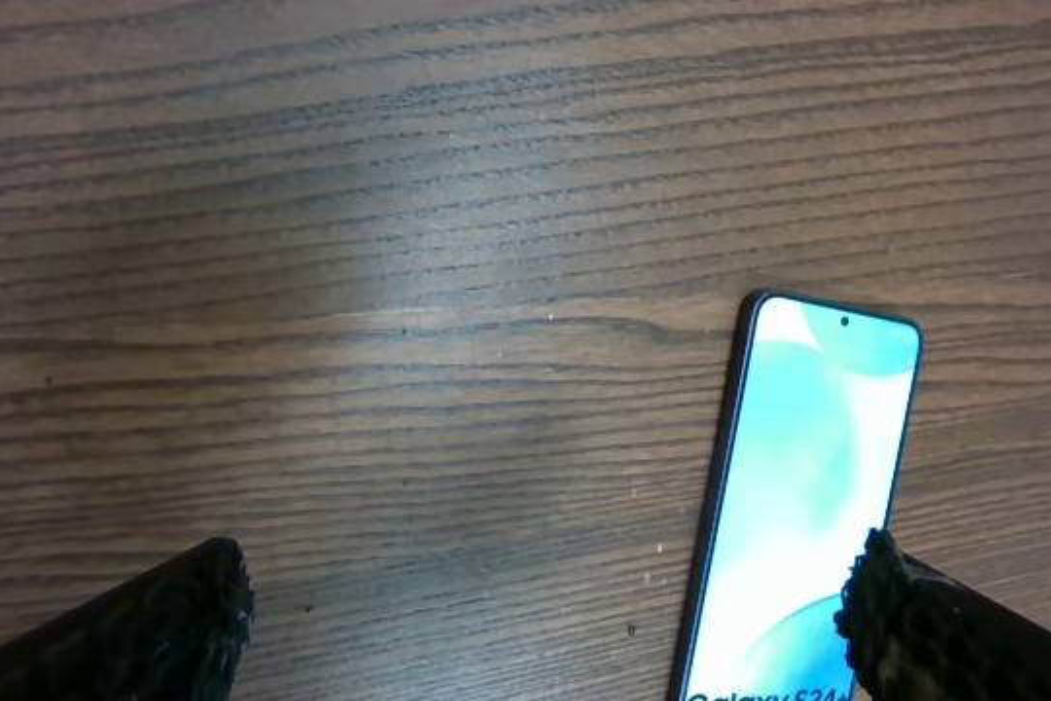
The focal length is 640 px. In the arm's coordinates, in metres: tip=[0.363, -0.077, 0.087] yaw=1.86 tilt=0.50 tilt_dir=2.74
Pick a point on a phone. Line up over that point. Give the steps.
Phone: pixel (824, 357)
Where the gripper would land: (448, 442)
Offset right in the picture ≈ 0.127 m
Offset up in the picture ≈ 0.024 m
Picture right, in the arm's axes = (cos(yaw), sin(yaw)) = (cos(1.86), sin(1.86)) = (-0.285, 0.958)
Picture up, in the arm's axes = (-sin(yaw), cos(yaw)) = (-0.958, -0.285)
Move = offset right × picture right + offset up × picture up = 0.127 × (-0.285, 0.958) + 0.024 × (-0.958, -0.285) = (-0.059, 0.115) m
New position = tip + move = (0.363, -0.077) + (-0.059, 0.115) = (0.304, 0.038) m
Distance to move = √((-0.059)² + 0.115²) = 0.129 m
Lined up before moving (within 0.02 m)? 0.129 ≥ 0.02, so no
